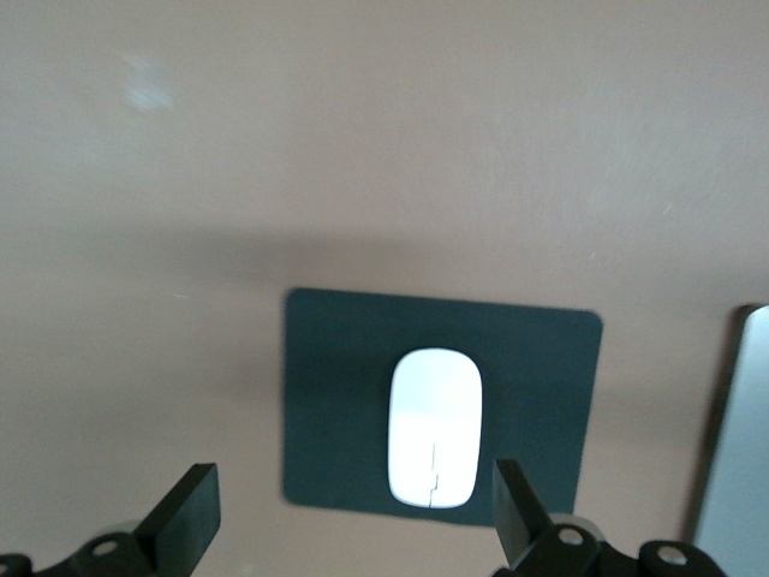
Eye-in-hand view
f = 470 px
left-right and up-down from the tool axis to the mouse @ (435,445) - 0.041m right; 0.050m down
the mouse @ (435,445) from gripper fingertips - 0.154m
